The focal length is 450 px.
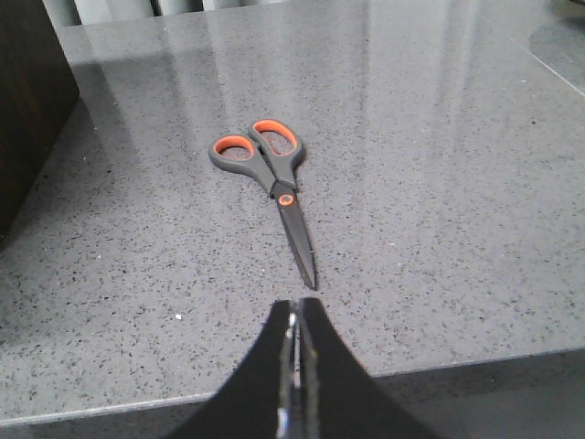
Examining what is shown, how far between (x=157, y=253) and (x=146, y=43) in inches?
16.19

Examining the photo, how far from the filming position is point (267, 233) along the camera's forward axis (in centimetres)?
31.7

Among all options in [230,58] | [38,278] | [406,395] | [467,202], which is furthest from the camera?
[230,58]

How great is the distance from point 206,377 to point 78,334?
8.5cm

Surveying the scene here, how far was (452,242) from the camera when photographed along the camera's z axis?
0.974ft

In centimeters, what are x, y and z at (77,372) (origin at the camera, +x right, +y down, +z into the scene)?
(-11.9, 8.8, 24.6)

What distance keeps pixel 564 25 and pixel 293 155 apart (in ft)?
1.391

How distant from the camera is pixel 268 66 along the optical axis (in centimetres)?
53.0

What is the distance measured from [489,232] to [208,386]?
202 millimetres

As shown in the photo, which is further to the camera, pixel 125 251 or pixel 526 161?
pixel 526 161

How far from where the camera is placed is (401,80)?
0.476 metres

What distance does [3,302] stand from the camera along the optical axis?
0.938ft

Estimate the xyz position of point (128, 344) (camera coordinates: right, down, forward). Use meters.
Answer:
(-0.095, 0.076, 0.256)

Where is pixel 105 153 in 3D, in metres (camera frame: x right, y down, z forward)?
(-0.173, -0.052, 0.409)

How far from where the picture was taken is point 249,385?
0.075 meters

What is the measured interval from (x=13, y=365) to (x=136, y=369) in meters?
0.072

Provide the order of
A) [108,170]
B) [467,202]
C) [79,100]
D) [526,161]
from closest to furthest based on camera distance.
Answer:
[467,202] < [526,161] < [108,170] < [79,100]

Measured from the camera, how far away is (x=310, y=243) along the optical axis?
30.3 cm

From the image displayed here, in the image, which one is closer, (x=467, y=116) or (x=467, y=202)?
(x=467, y=202)

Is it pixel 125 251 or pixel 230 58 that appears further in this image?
pixel 230 58

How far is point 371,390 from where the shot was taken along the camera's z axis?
0.241 ft

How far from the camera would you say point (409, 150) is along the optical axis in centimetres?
38.0

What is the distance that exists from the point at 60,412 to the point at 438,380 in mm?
196
